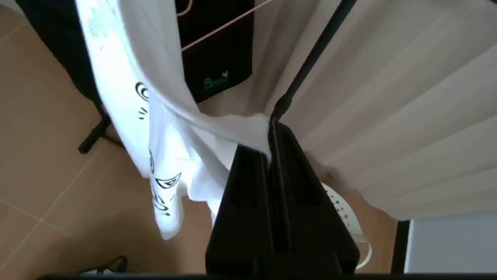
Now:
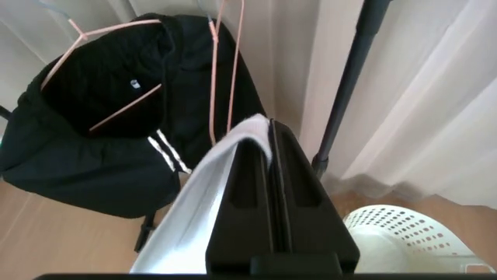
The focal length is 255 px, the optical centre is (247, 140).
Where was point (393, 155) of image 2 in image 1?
[338, 142]
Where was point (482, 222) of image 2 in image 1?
[379, 224]
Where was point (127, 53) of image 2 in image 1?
out of view
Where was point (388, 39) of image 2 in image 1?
[375, 29]
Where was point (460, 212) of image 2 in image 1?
[368, 212]
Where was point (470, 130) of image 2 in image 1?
[401, 137]
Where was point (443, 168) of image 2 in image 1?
[371, 167]
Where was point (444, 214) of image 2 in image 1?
[356, 209]
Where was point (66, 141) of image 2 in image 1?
out of view
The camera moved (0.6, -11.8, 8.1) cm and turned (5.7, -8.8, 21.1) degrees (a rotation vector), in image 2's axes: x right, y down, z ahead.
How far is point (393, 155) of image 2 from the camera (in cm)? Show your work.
In image 1: (338, 142)
Lens distortion: small
Corrected for the turn = (338, 142) rotated by (-5.7, 8.8, -21.1) degrees = (383, 125)
Disparity in y = 125 − 155 = -30 px
Pixels from centre = 125 − 140 = -15 px
Depth = (focal length × move down − pixels from centre × move ahead) / disparity = (255 × (-11.8) − (-15) × 8.1) / (-30) = (-3009 − (-121.5)) / (-30) = -2887.5 / (-30) = 96.2 cm
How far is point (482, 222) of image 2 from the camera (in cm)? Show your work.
In image 1: (379, 224)
Lens distortion: small
Corrected for the turn = (379, 224) rotated by (-5.7, 8.8, -21.1) degrees = (469, 194)
Disparity in y = 194 − 222 = -28 px
Pixels from centre = 194 − 140 = 54 px
Depth = (focal length × move down − pixels from centre × move ahead) / disparity = (255 × (-11.8) − 54 × 8.1) / (-28) = (-3009 − 437.4) / (-28) = -3446.4 / (-28) = 123.1 cm
